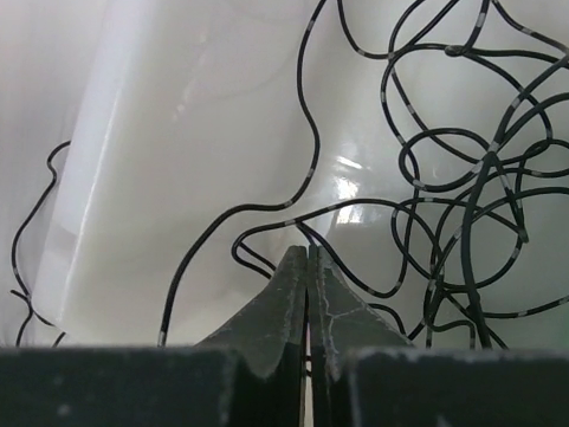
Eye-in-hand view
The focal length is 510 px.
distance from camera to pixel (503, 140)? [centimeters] 13.9cm.
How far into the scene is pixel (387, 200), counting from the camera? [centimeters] 15.5cm.
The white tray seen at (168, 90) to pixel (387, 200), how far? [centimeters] 8.5cm.
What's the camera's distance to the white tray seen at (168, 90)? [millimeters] 179mm.
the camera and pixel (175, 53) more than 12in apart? No.
